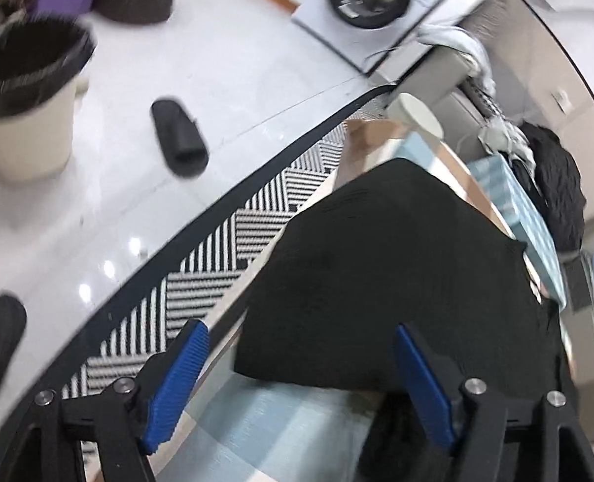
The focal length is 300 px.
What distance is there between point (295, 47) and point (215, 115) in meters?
1.142

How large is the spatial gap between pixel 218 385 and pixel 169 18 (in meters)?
1.794

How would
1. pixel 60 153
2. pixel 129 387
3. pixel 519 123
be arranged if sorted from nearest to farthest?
1. pixel 129 387
2. pixel 60 153
3. pixel 519 123

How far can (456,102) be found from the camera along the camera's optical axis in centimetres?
158.8

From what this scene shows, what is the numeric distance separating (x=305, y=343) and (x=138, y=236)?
677mm

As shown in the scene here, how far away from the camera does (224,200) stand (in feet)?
2.846

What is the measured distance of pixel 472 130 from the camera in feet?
5.376

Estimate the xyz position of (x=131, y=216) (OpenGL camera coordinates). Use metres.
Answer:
(-0.428, 0.065, -0.712)

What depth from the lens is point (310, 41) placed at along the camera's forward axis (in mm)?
1977

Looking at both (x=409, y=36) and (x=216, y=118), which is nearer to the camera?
(x=216, y=118)

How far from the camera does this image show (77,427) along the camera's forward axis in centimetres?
5.6

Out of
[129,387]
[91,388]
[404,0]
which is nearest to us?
[129,387]

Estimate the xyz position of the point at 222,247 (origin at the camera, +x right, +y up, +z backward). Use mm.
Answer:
(-196, -18, -793)

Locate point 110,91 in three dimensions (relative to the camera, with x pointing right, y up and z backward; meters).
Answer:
(-0.656, 0.531, -0.836)

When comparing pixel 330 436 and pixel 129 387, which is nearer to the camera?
pixel 129 387

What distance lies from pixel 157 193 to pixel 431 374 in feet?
2.767

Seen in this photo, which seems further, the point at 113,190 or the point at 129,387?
the point at 113,190

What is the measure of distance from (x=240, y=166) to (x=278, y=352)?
3.018ft

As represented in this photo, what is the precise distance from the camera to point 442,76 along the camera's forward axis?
1.541 metres

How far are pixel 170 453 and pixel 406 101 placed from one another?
1.801 meters

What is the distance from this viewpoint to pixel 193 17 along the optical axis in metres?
1.342

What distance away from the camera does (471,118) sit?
158.9cm

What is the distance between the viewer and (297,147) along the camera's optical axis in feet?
3.834
